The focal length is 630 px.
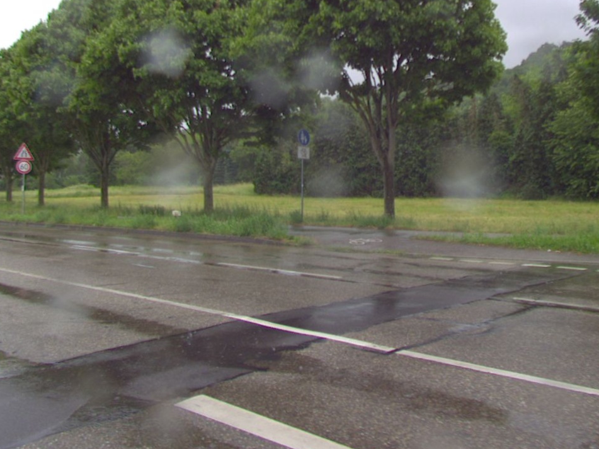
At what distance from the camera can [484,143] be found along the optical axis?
52.0 meters

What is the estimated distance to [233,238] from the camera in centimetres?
1739

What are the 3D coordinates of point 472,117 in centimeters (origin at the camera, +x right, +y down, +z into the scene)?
(1461, -880, 5215)

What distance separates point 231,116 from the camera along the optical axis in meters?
24.9

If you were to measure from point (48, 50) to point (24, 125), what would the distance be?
825cm

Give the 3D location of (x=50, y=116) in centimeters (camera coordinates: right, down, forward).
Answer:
(-1389, -590, 3533)

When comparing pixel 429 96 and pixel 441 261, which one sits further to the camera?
pixel 429 96

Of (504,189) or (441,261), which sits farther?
(504,189)

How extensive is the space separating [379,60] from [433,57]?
2.79m

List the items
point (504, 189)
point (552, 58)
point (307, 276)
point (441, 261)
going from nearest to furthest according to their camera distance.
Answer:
point (307, 276) → point (441, 261) → point (504, 189) → point (552, 58)

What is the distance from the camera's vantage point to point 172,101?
77.8 feet

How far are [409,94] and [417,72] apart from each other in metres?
3.48

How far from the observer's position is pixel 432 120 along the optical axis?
72.5 ft

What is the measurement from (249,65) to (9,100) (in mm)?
21314

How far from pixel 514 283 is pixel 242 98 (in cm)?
1297

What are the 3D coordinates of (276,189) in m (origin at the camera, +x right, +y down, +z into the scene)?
(-2.48, -3.66, 68.43)

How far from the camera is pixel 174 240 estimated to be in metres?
18.7

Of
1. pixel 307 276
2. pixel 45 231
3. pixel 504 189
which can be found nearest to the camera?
pixel 307 276

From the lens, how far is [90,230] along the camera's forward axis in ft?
73.6

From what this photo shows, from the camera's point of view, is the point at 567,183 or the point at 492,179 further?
the point at 492,179

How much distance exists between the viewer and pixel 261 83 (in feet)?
77.0

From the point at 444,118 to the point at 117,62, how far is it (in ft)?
42.1

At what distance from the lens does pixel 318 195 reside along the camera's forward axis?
62.7 metres
